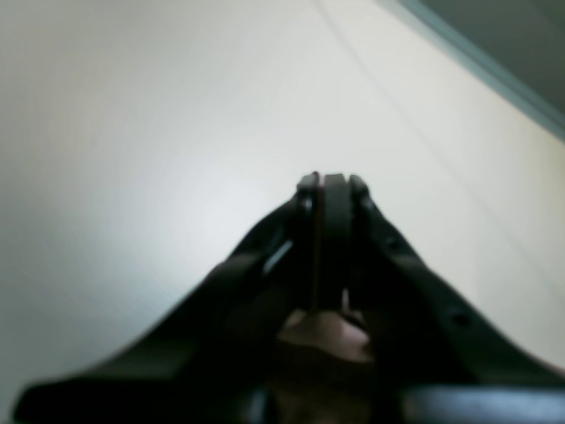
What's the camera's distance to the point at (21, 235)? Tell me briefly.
Roughly 17.6 cm.
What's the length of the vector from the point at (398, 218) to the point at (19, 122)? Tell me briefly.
27.0 cm
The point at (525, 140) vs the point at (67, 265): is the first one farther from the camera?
yes
